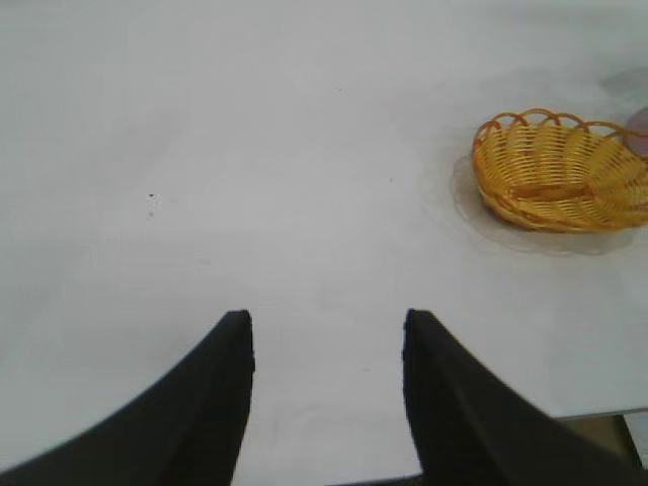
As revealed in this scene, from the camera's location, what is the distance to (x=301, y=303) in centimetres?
37.7

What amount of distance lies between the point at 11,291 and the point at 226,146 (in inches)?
7.71

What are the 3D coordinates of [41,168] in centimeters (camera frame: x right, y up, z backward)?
(-23.0, 4.8, -42.0)

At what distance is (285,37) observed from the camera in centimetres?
55.0

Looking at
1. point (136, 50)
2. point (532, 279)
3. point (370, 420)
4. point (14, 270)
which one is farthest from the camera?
point (136, 50)

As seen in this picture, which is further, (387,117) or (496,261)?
(387,117)

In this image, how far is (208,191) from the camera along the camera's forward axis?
425 millimetres

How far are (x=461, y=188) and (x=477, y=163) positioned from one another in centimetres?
3.8

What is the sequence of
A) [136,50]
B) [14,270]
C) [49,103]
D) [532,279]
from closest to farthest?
[14,270]
[532,279]
[49,103]
[136,50]

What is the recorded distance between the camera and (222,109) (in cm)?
48.0

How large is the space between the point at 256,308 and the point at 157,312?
0.07m

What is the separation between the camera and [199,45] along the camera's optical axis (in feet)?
1.73

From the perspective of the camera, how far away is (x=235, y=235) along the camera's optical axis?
0.40 m

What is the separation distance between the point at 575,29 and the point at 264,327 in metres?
0.52

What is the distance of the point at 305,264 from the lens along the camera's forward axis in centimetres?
39.6

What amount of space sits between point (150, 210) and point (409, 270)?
20.7cm

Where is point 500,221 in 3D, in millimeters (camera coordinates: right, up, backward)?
(143, 7, -442)

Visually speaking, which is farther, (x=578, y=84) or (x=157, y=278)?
(x=578, y=84)

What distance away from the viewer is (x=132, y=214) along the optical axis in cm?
40.5

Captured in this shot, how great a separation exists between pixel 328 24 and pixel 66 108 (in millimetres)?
280

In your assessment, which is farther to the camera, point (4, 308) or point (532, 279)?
point (532, 279)

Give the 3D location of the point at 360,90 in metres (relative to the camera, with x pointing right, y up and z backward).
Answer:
(0.030, 0.137, -0.516)

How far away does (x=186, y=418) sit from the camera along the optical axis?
7.6 cm
